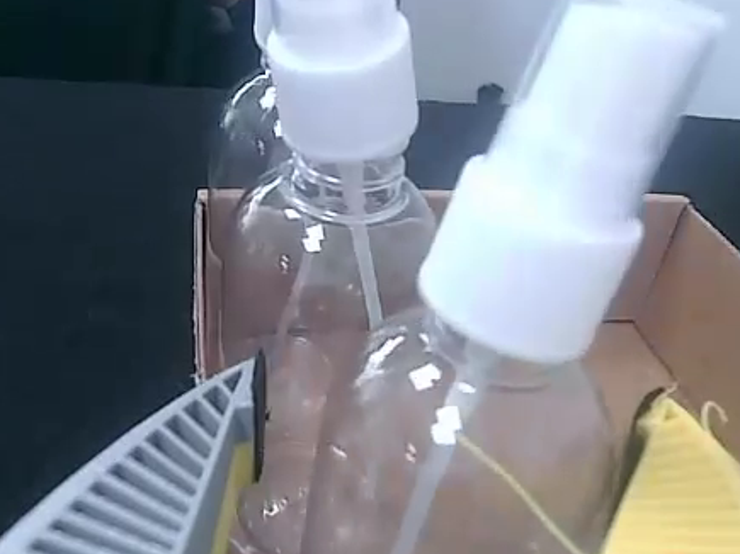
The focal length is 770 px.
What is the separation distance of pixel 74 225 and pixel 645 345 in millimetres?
212

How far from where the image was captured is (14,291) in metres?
0.256

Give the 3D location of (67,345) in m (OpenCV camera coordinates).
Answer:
(-0.095, 0.022, 0.241)

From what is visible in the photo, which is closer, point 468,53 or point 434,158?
point 434,158

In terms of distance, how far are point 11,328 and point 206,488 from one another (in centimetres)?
17.3

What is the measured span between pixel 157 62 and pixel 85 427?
499 millimetres

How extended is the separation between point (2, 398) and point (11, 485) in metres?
0.031

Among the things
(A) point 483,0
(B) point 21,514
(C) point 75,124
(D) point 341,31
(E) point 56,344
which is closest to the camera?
(D) point 341,31

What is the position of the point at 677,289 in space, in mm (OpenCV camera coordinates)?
(98, 4, 251)

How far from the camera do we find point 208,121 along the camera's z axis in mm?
372

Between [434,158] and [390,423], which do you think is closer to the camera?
[390,423]

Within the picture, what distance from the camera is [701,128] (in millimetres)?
470

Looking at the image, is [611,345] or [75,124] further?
[75,124]

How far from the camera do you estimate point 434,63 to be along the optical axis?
148.2 centimetres

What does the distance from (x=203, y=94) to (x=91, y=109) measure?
5.9 centimetres

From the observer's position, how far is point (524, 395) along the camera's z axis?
101 millimetres

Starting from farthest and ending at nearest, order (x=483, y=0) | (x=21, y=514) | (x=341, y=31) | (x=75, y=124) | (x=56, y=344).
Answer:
(x=483, y=0) > (x=75, y=124) > (x=56, y=344) > (x=21, y=514) > (x=341, y=31)

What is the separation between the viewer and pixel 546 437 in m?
0.103

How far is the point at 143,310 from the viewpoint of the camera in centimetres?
26.0

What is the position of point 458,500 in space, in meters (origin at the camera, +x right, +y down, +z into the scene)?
(0.011, 0.029, 0.102)

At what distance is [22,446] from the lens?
210 mm

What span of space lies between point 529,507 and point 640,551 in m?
0.016

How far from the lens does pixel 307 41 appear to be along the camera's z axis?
101 millimetres
